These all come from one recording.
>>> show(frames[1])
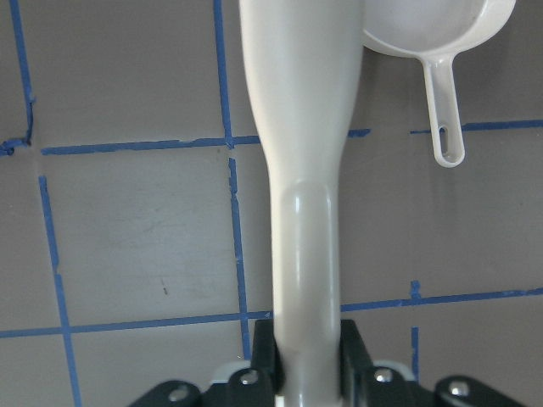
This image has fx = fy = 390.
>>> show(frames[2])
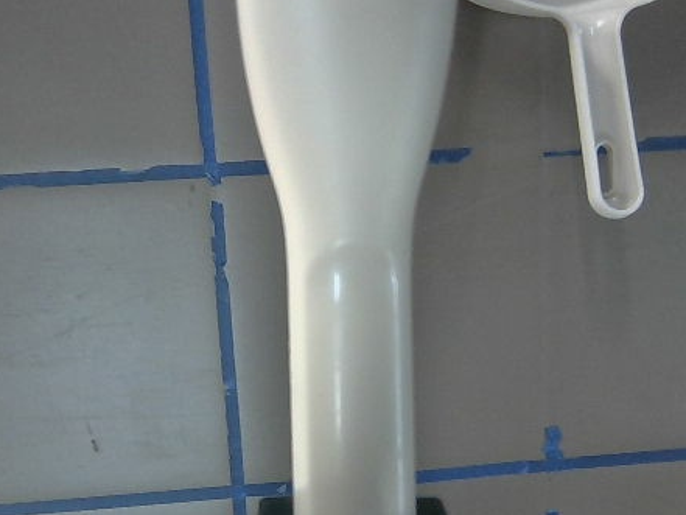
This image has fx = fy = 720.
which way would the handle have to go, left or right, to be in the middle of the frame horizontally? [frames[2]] left
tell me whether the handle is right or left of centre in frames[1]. right
